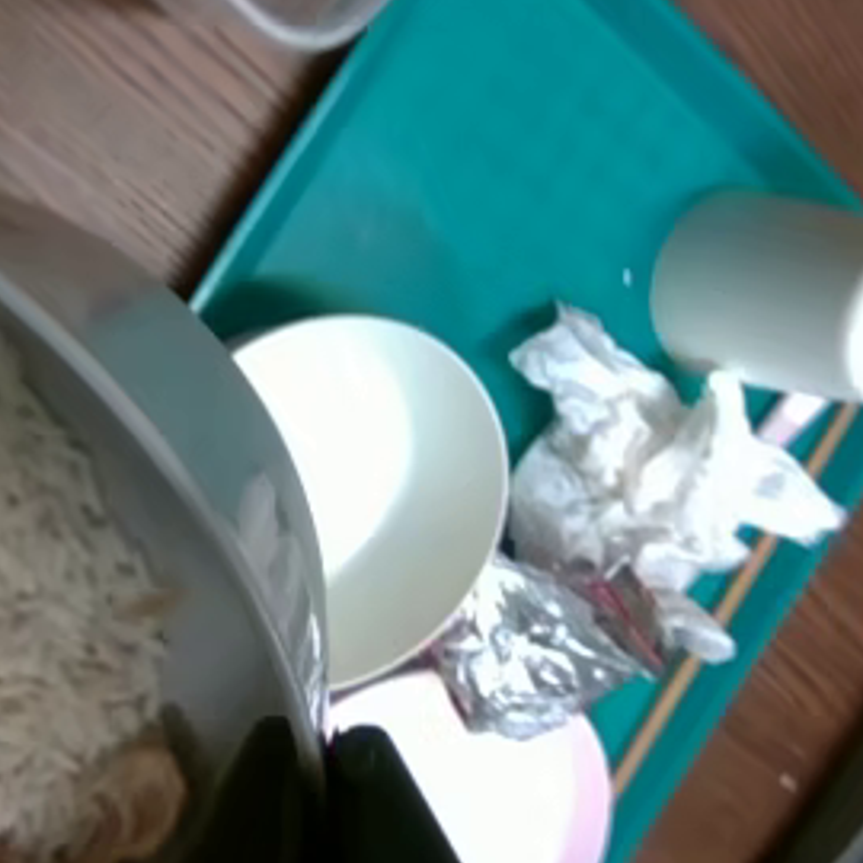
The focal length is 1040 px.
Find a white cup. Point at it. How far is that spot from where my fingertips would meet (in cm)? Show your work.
Where the fingertips would meet: at (308, 767), depth ~ 9.5 cm
White cup: at (810, 298), depth ~ 33.6 cm
Forward = object depth - fingertip depth = 33.6 - 9.5 = 24.1 cm
Right of the fingertips ~ 16.0 cm
Down from the fingertips ~ -6.6 cm
Distance = sqrt(forward**2 + right**2 + down**2) = sqrt(24.1**2 + 16.0**2 + (-6.6)**2) = 29.7 cm
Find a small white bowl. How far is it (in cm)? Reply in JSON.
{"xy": [375, 397], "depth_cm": 34.5}
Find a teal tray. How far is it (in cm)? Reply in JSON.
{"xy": [532, 113], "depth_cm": 35.3}
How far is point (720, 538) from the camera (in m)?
0.390
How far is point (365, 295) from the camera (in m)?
0.348
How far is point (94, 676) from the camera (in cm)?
11.9
